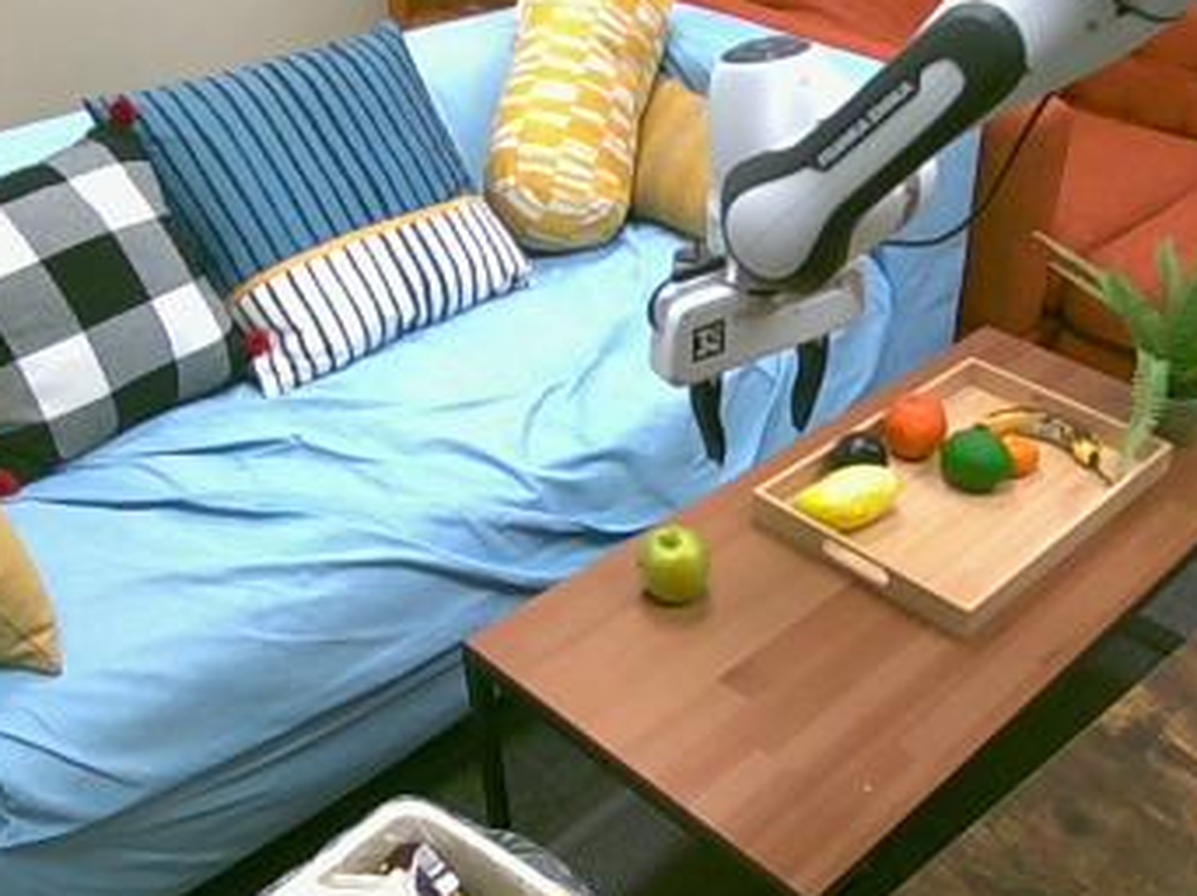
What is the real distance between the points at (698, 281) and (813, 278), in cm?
16.7
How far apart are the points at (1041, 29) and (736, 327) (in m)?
0.380
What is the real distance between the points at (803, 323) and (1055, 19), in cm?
39.8
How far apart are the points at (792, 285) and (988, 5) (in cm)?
22.7
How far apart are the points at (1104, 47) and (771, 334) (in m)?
0.395
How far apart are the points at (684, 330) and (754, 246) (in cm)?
16.1
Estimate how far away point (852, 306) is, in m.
1.179
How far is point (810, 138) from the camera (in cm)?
89.2
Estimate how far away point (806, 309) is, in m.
1.150
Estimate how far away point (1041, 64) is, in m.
0.821
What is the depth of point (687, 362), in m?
1.103
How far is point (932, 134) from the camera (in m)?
0.847
